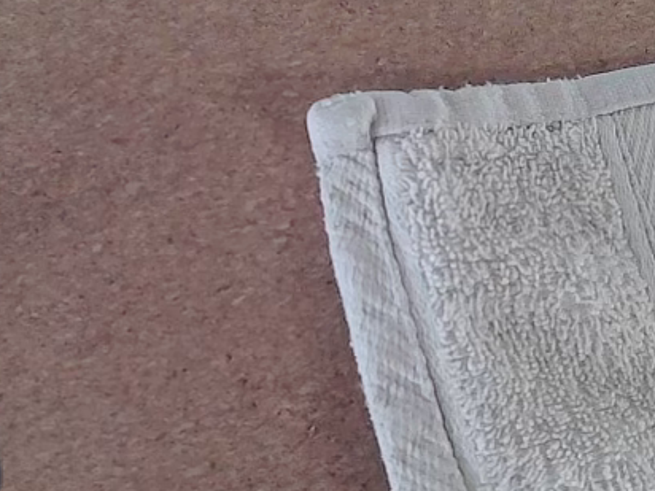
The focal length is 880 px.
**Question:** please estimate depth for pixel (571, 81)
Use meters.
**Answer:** 0.182 meters

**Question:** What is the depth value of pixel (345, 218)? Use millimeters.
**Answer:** 172 millimeters

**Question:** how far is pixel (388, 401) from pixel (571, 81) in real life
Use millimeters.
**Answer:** 79 millimeters

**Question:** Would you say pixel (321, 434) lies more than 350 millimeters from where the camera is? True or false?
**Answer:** false

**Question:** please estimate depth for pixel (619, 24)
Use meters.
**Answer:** 0.186 meters

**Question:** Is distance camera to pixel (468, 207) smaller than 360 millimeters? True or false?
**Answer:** true

